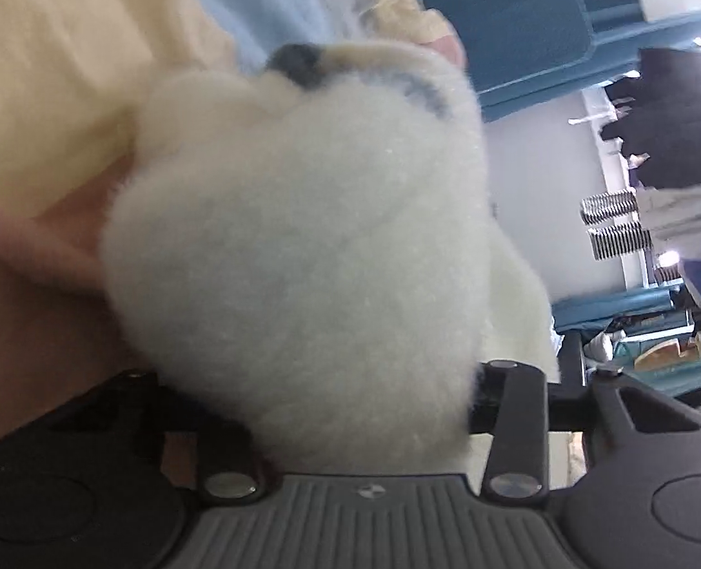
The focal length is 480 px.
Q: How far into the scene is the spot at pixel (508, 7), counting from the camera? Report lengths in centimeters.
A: ~114.0 cm
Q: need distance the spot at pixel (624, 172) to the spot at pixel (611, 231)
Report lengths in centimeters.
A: ~44.4 cm
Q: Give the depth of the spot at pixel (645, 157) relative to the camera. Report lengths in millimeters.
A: ~1328 mm
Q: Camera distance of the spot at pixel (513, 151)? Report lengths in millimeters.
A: ~2133 mm
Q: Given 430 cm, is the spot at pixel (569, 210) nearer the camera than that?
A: yes
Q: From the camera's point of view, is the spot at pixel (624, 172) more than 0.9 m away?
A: yes
